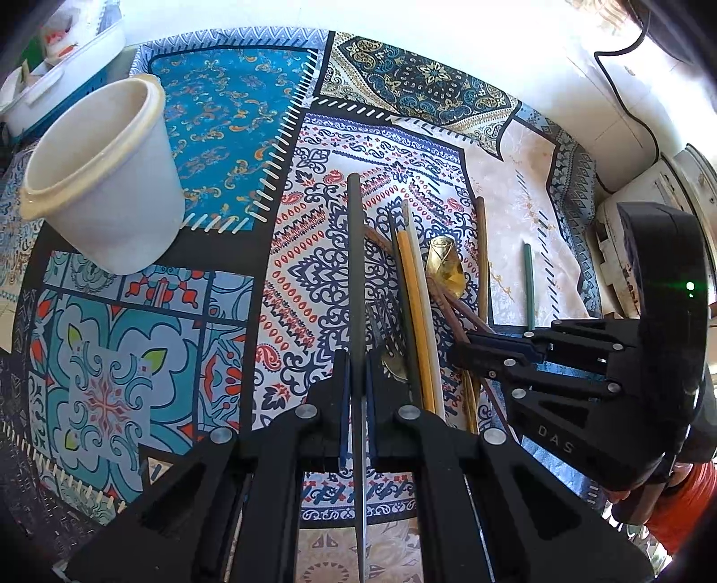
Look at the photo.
1. What's the z-distance of the point at (529, 180) from the camera? Roughly is fine. Tell me briefly.
About 298 mm.
2. Which is at a greater distance from the camera, the point at (429, 501) or the point at (380, 98)? Tell me briefly.
The point at (380, 98) is further.
3. how far between the point at (529, 180) and the point at (429, 501)
Roughly is fine. Tell me briefly.
About 382 mm, straight-line.
